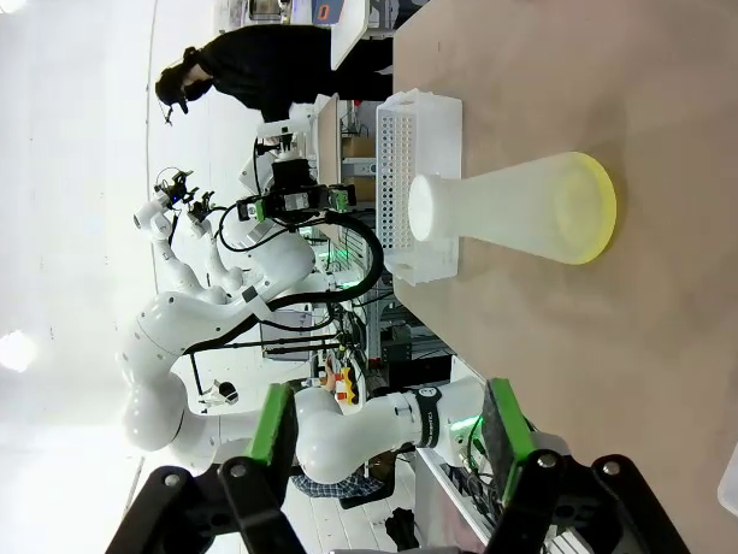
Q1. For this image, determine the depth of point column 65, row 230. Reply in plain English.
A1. Roughly 3.82 meters.

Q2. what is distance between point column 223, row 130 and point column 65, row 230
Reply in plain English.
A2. I'd say 2.00 meters.

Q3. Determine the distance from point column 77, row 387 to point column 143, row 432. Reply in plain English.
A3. I get 4.65 meters.

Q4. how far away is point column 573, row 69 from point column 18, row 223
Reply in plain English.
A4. Looks like 5.18 meters.

